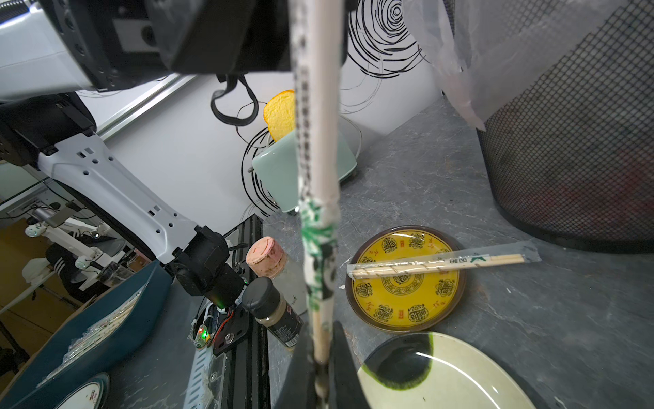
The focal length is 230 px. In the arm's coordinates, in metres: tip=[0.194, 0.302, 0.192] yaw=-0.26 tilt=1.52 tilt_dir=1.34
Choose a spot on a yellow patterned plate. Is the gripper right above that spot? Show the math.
Yellow patterned plate: at (405, 303)
Where the gripper would land: below the image
Gap right in the image: about 0.021 m
Gap up in the image: about 0.126 m
Image right, in the arm's axes = (cos(yaw), sin(yaw)) = (cos(-0.26), sin(-0.26)) = (0.966, -0.257)
Image up, in the arm's axes = (-sin(yaw), cos(yaw)) = (0.257, 0.966)
Move = gap right * image right + gap up * image up = 0.021 * (0.966, -0.257) + 0.126 * (0.257, 0.966) = (0.053, 0.116) m
Target = tip + move = (0.194, 0.302) + (0.053, 0.116) = (0.247, 0.418) m
Distance to move = sqrt(0.053^2 + 0.116^2) = 0.128 m
Lined up (within 0.02 m)? 0.128 >= 0.02, so no
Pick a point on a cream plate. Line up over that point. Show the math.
Cream plate: at (423, 369)
Where the gripper would land: below the image
Gap right in the image: about 0.017 m
Gap up in the image: about 0.058 m
Image right, in the arm's axes = (cos(yaw), sin(yaw)) = (cos(-0.26), sin(-0.26)) = (0.966, -0.257)
Image up, in the arm's axes = (-sin(yaw), cos(yaw)) = (0.257, 0.966)
Move = gap right * image right + gap up * image up = 0.017 * (0.966, -0.257) + 0.058 * (0.257, 0.966) = (0.031, 0.052) m
Target = tip + move = (0.194, 0.302) + (0.031, 0.052) = (0.225, 0.354) m
Distance to move = sqrt(0.031^2 + 0.052^2) = 0.061 m
Lined up to begin with (within 0.02 m)? 0.061 >= 0.02, so no
